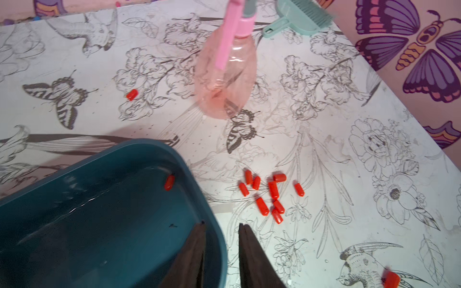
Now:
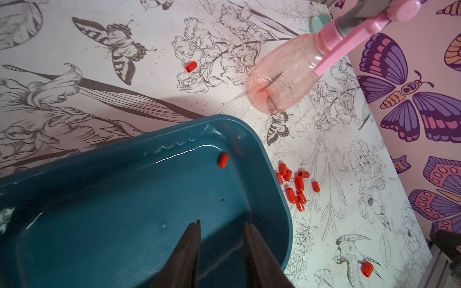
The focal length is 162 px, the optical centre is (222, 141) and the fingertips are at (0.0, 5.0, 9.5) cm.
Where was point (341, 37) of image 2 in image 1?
[243, 19]
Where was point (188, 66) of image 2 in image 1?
[128, 95]
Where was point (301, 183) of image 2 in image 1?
[275, 190]
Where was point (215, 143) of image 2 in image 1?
[157, 165]
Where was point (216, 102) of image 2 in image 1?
[162, 122]
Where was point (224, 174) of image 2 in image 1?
[172, 197]
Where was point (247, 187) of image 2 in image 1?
[198, 206]
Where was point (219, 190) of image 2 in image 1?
[167, 215]
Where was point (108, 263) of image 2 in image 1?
out of view
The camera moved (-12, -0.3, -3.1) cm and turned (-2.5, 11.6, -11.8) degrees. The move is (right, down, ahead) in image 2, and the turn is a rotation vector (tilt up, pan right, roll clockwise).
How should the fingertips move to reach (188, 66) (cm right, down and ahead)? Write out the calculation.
In image 1: (128, 95)
Lens distortion: small
With the camera's turn undone = (128, 95) rotated by (2.5, -11.6, 11.8) degrees = (91, 54)
Parallax in x = 91 - 188 = -97 px
Pixels from centre = 91 - 222 = -131 px
Depth = (focal length · move right - pixels from centre · move ahead) / parallax = (162 · (-12) - (-131) · (-3.1)) / (-97) = (-1944 - 406.1) / (-97) = -2350.1 / (-97) = 24.2 cm
Right of the camera ≈ -5.1 cm
Down from the camera ≈ -10.4 cm
Offset = (right, down, depth) - fingertips = (-5.1, -10.4, 24.2) - (0.0, 5.0, 9.5) = (-5.1, -15.4, 14.7) cm
Between the fingers? no
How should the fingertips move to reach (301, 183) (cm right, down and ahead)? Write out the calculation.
In image 1: (275, 190)
Lens distortion: small
With the camera's turn undone = (275, 190) rotated by (2.5, -11.6, 11.8) degrees = (231, 187)
Parallax in x = 231 - 301 = -70 px
Pixels from centre = 231 - 222 = 9 px
Depth = (focal length · move right - pixels from centre · move ahead) / parallax = (162 · (-12) - 9 · (-3.1)) / (-70) = (-1944 - (-27.9)) / (-70) = -1916.1 / (-70) = 27.4 cm
Right of the camera ≈ 13.4 cm
Down from the camera ≈ 6.8 cm
Offset = (right, down, depth) - fingertips = (13.4, 6.8, 27.4) - (0.0, 5.0, 9.5) = (13.4, 1.8, 17.9) cm
Between the fingers? no
